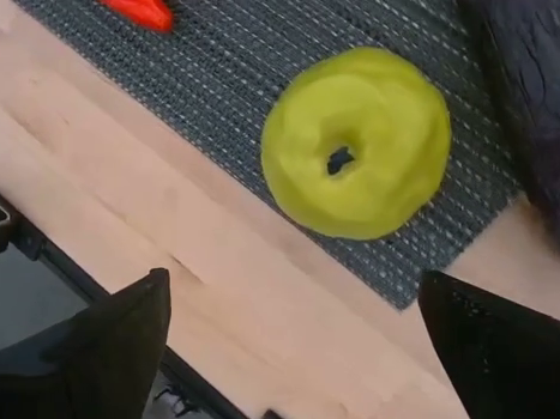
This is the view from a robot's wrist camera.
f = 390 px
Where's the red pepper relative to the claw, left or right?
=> Relative to my fingers, the red pepper is on my left.
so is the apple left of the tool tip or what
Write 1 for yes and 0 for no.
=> 0
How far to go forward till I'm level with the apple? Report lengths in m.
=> Along the tool axis, the apple sits beyond the tool tip by 0.030m.
